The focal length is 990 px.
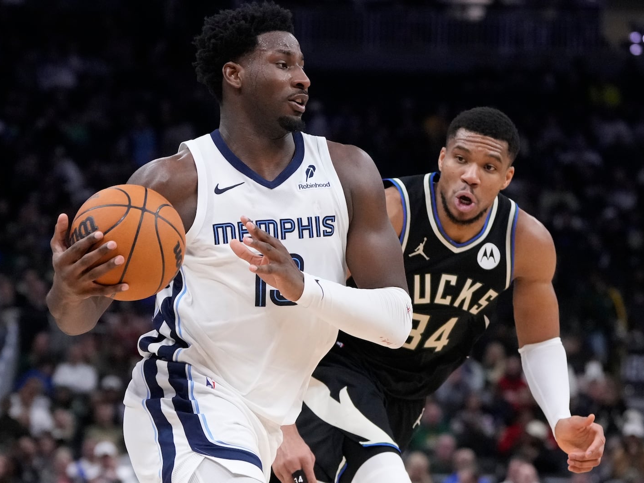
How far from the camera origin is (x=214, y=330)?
3650mm

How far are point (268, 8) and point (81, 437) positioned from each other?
7869 millimetres

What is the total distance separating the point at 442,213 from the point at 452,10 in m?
16.0

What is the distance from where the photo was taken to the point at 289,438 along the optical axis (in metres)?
4.06

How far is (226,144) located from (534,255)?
1814 mm

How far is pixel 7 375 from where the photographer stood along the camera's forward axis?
1146 cm

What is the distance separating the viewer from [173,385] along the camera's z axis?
11.9ft

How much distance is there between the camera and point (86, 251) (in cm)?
327

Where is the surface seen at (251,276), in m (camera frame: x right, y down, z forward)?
(-0.26, 0.13, 3.66)

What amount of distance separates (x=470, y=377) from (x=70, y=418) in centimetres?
458

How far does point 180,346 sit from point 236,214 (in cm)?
54

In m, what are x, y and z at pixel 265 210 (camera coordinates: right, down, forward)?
(-0.21, -0.12, 3.72)

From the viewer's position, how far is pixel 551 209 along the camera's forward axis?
1589 centimetres

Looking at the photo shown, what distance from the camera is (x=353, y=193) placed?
3.91 m

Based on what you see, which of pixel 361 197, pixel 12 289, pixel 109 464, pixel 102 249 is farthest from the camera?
pixel 12 289

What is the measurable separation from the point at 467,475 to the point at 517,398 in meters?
2.10

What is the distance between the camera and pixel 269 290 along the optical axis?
368cm

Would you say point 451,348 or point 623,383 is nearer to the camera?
point 451,348

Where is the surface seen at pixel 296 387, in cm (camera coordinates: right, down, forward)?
(-10, 56, 381)

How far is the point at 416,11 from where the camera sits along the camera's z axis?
19.8m

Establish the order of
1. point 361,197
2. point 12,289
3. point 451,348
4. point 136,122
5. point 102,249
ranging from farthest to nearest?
point 136,122
point 12,289
point 451,348
point 361,197
point 102,249

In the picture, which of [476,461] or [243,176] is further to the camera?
[476,461]

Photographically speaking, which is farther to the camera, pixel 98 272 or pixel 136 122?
pixel 136 122
